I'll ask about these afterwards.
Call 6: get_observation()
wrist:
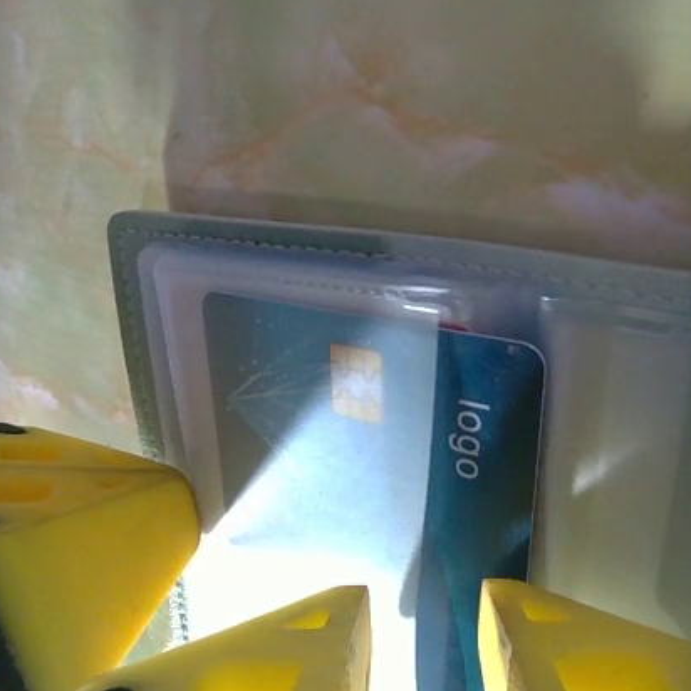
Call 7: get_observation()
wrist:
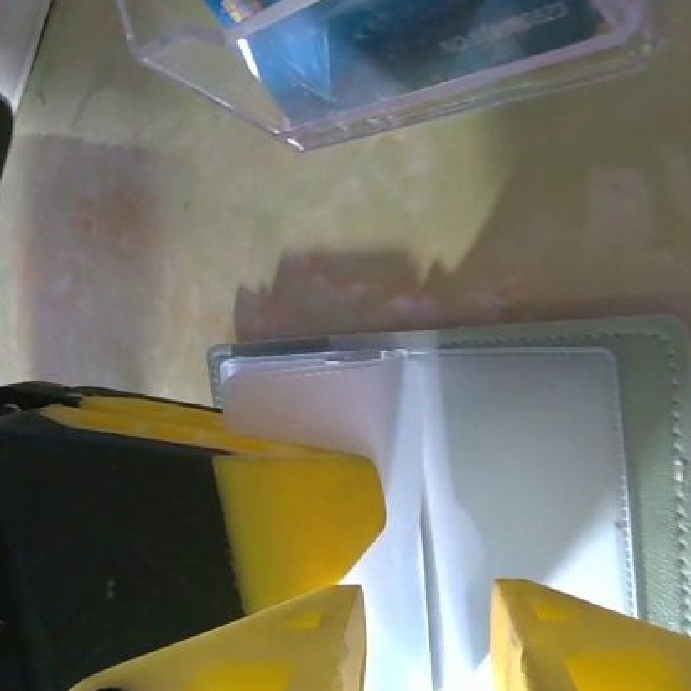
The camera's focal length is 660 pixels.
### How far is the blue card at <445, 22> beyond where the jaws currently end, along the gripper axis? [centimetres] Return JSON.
{"result_cm": 7.1}

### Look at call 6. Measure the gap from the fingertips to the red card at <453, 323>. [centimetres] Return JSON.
{"result_cm": 4.2}

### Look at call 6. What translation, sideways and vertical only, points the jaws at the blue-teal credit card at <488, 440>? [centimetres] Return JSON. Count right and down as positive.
{"right_cm": 0.8, "down_cm": -2.6}

